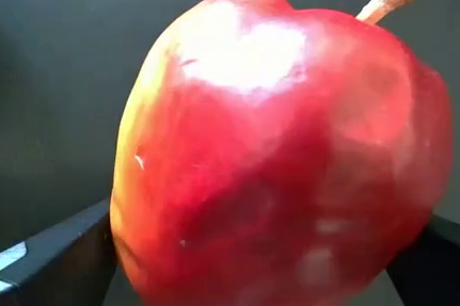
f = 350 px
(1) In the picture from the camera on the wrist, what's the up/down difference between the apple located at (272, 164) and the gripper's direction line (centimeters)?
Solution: You need 3.3 centimetres up.
